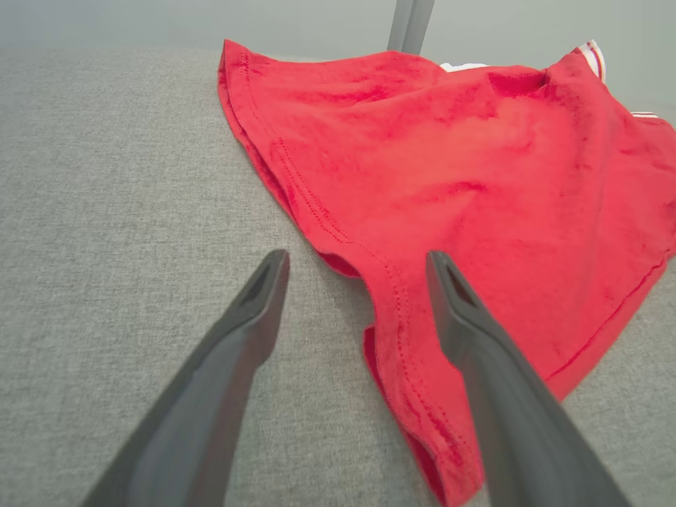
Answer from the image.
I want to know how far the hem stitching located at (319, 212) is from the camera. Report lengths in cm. 17.8
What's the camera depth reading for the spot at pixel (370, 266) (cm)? 14.9
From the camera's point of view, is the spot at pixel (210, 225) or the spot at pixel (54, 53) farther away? spot at pixel (54, 53)
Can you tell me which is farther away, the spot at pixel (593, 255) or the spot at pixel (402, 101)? spot at pixel (402, 101)
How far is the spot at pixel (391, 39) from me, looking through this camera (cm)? 64.0
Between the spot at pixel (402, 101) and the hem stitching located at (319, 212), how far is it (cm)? 12.8
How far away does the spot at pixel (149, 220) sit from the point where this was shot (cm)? 16.8
